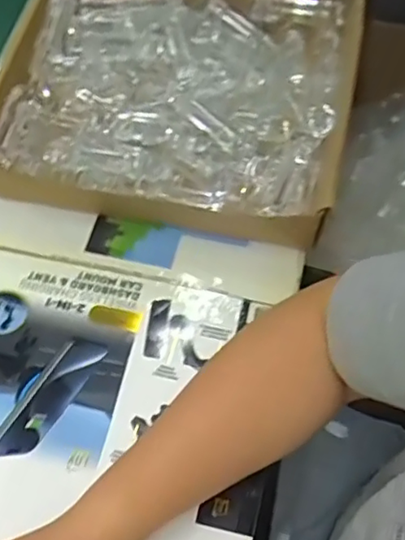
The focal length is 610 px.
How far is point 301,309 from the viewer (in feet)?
1.361

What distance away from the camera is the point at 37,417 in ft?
1.445

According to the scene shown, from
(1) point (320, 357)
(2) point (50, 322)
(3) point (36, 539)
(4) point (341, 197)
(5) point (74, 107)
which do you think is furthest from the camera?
(4) point (341, 197)

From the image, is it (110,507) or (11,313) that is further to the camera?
(11,313)

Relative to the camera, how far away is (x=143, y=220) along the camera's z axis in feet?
1.725

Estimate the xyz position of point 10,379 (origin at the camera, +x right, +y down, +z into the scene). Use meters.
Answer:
(-0.148, 0.085, 0.454)

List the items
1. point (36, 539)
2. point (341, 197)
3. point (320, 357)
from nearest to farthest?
point (36, 539)
point (320, 357)
point (341, 197)

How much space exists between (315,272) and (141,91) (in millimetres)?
246

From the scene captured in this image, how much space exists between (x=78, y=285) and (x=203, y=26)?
28.7cm

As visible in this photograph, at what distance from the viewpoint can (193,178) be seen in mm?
536

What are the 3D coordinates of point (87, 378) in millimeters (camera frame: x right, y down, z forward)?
(-89, 84, 456)

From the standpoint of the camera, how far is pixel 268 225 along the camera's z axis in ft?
1.618

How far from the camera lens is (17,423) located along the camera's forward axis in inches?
17.25

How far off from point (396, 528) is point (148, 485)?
14.2 cm

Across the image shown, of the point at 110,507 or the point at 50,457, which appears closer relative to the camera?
the point at 110,507

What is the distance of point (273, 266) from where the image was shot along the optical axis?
1.713ft

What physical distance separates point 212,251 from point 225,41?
206mm

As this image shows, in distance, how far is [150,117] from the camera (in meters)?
0.535

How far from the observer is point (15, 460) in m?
0.422

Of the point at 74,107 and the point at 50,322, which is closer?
the point at 50,322

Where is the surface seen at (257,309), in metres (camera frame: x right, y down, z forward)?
(0.044, 0.033, 0.496)

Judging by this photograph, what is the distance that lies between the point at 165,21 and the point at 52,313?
1.027ft
